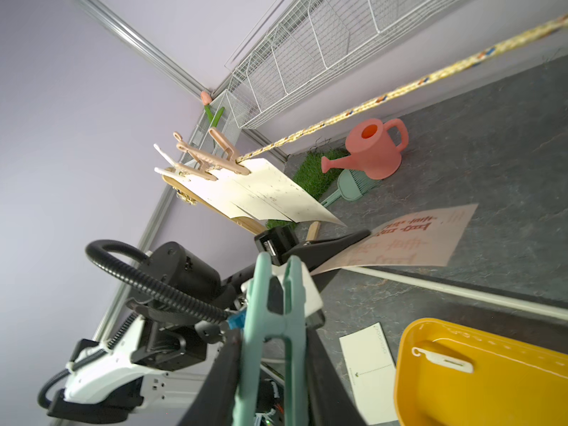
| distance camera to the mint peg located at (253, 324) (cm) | 8 |
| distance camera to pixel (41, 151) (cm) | 59 |
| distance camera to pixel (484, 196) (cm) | 47 |
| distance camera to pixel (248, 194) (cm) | 35 |
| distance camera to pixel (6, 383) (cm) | 53 |
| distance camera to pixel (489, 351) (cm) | 38 |
